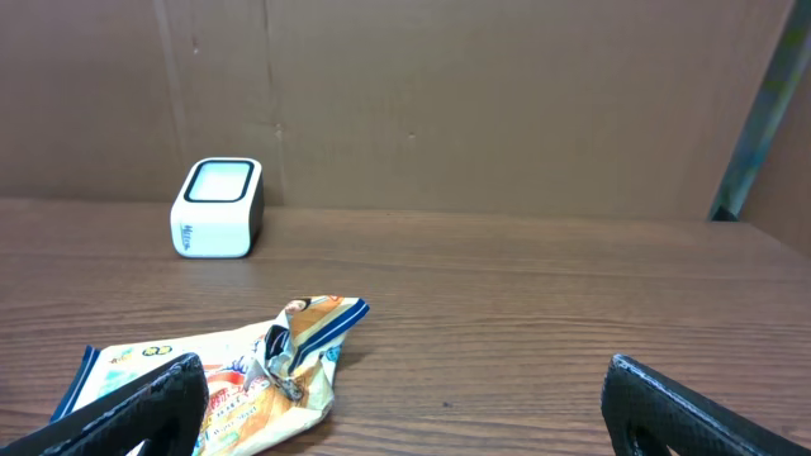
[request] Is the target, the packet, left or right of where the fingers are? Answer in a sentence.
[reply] In the photo, the packet is found to the left of the gripper.
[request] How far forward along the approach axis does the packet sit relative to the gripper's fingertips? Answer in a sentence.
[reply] For the fingertips to be even with the packet, the arm must advance 0.140 m.
